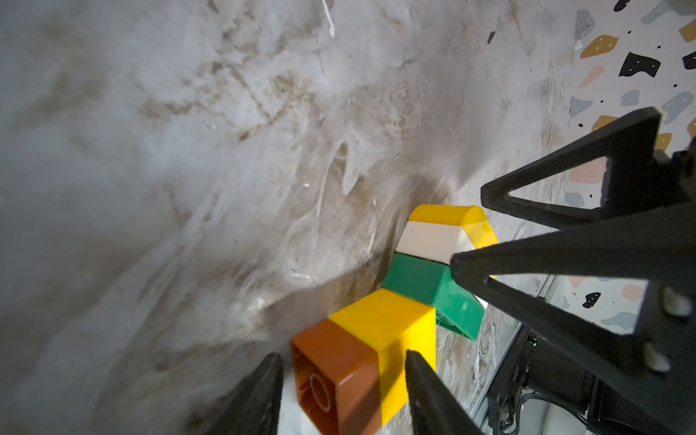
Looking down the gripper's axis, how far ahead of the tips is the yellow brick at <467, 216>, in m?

approximately 0.055 metres

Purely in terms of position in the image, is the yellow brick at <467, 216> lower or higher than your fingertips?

higher

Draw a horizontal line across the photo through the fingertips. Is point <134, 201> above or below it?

above

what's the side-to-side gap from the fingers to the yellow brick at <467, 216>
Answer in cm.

6.5 centimetres right

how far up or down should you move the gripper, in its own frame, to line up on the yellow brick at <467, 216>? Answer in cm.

3.4 centimetres up

